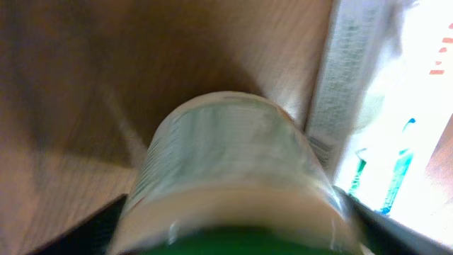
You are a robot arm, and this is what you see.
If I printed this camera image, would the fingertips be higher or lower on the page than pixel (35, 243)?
Higher

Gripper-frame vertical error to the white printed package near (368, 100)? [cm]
Up 4.3cm

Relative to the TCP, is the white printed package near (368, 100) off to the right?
Yep

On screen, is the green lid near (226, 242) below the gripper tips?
Yep

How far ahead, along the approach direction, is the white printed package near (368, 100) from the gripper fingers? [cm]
1.5cm

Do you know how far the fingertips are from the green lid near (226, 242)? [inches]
1.7in

